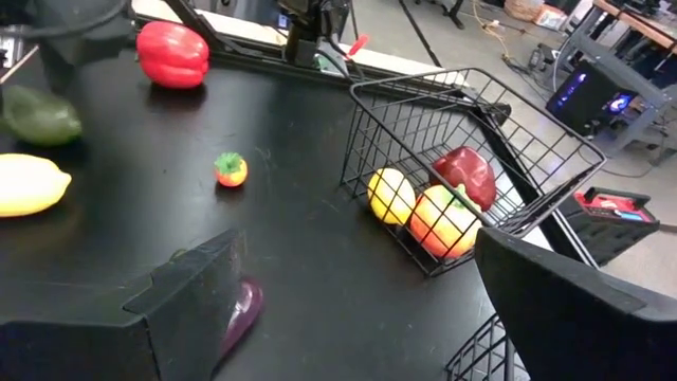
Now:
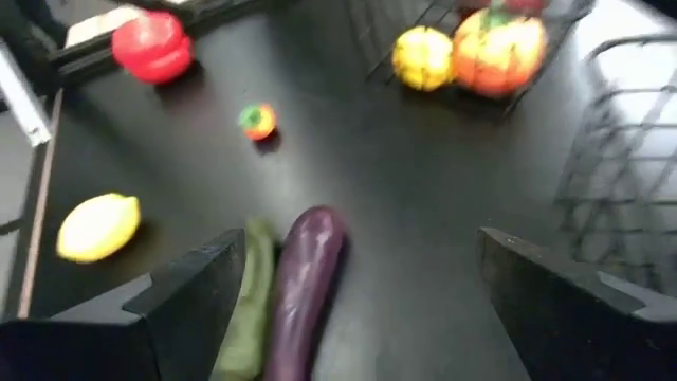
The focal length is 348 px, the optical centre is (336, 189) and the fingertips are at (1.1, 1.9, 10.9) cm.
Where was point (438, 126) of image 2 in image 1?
[379, 255]
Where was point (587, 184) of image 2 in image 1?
[473, 365]
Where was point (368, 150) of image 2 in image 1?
[313, 246]
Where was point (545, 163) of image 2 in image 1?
[454, 327]
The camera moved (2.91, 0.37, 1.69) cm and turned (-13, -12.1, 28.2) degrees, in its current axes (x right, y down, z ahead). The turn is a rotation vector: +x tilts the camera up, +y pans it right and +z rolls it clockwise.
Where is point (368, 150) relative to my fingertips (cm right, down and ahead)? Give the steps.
Same point in image 1: (313, 246)
Lens distortion: small
Corrected for the turn = (313, 246) rotated by (13, 12.1, -28.2) degrees = (395, 156)
Shift in x = 395 - 368 = 27 px
Pixels from centre = 395 - 336 = 59 px
Depth = (focal length × move right - pixels from centre × move ahead) / shift = (348 × 2.91 - 59 × 1.69) / 27 = (1012.68 - 99.71) / 27 = 912.97 / 27 = 33.8 cm
Right of the camera = (x - centre x) × depth / focal length = (368 - 336) × 33.8 / 348 = 3.1 cm
Down from the camera = (y - centre y) × depth / focal length = (150 - 189) × 33.8 / 348 = -3.8 cm
Offset = (right, down, depth) - fingertips = (3.1, -3.8, 33.8) - (1.1, 1.9, 10.9) = (2.0, -5.7, 22.9) cm
Between the fingers? no
